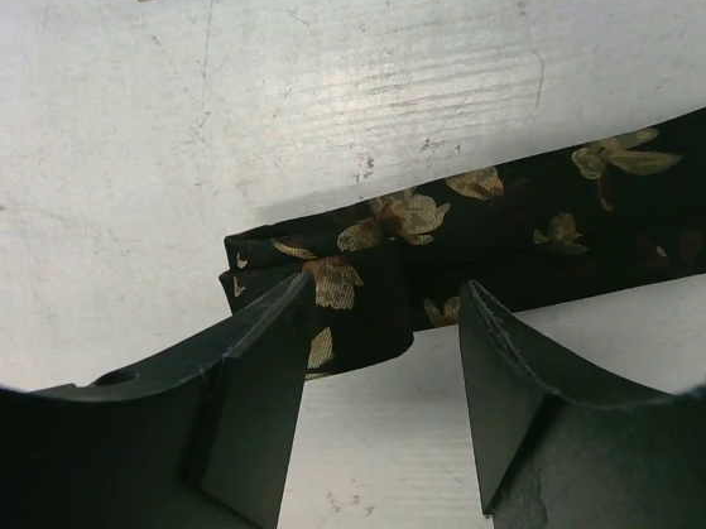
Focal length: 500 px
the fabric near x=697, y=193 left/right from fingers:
10.1 cm to the right
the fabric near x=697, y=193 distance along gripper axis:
3.2 cm
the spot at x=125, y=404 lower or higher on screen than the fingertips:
lower
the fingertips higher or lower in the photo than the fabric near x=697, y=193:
lower
